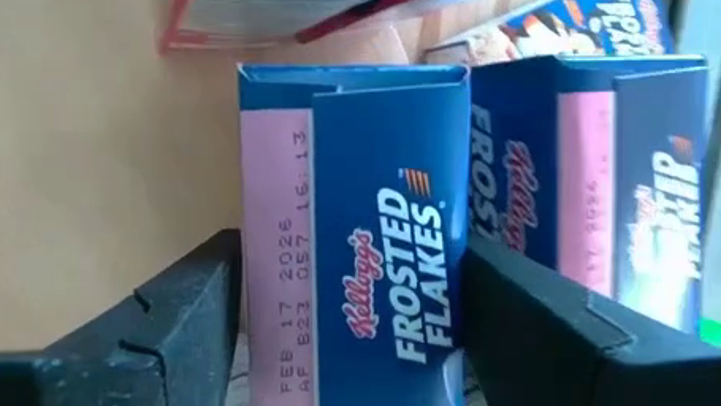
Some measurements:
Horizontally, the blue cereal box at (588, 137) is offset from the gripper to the right.
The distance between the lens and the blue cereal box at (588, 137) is 11 centimetres.
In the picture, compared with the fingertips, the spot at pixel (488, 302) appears lower.
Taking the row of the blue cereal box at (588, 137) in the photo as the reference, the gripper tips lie below it.
